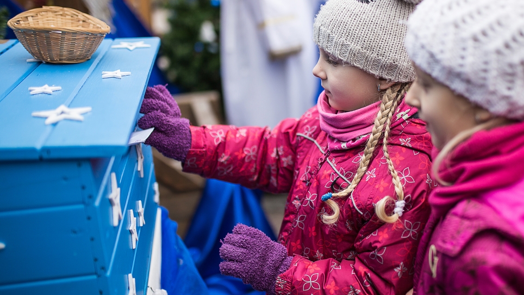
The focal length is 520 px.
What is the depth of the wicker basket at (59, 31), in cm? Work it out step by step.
Opposite edges: (7, 24), (110, 28)
Actual size ~ 30.2 cm
Size in the image = sqrt((110 - 7)**2 + (28 - 24)**2) = 103 px
Depth = focal length * actual size / size in the image = 520 * 30.2 / 103 = 152.5 cm
